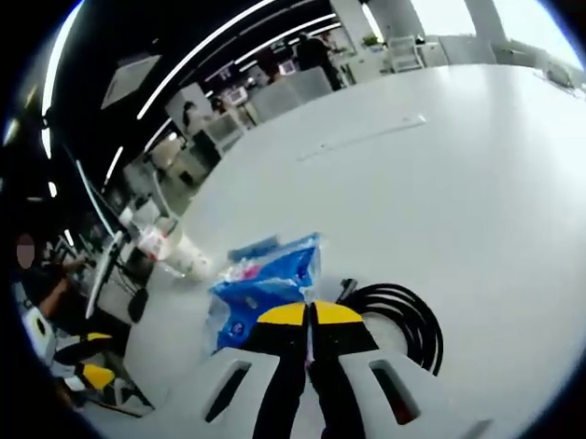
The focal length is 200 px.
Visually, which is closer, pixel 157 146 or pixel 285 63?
pixel 285 63

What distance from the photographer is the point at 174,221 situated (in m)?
1.330

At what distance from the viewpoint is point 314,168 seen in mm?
374

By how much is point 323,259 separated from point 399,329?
11.8 cm

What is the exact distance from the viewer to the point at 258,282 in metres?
0.144

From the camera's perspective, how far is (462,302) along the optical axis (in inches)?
4.39

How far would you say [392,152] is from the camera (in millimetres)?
290

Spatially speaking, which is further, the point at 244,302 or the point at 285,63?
the point at 285,63

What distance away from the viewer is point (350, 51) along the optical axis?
314.3 cm

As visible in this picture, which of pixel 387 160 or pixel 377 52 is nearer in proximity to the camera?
pixel 387 160

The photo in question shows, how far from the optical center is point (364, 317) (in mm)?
157

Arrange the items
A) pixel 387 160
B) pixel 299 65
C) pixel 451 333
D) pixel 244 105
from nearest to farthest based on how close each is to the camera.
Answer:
pixel 451 333 → pixel 387 160 → pixel 299 65 → pixel 244 105

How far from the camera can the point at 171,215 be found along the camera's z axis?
131.3 cm

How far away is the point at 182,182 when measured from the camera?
160.58 inches

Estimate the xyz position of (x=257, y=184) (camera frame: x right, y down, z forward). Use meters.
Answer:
(-0.084, -0.083, 0.454)

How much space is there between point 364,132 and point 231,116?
2.366 meters

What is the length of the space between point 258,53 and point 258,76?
1.543 ft

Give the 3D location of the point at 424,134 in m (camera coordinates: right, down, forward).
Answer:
(0.236, -0.153, 0.277)

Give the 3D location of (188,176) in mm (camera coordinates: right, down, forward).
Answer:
(-2389, -955, 4010)

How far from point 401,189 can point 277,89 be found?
95.8 cm

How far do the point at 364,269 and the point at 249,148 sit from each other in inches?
26.62

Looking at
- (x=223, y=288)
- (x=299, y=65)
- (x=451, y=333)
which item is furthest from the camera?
(x=299, y=65)

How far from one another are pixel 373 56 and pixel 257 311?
3.404 meters
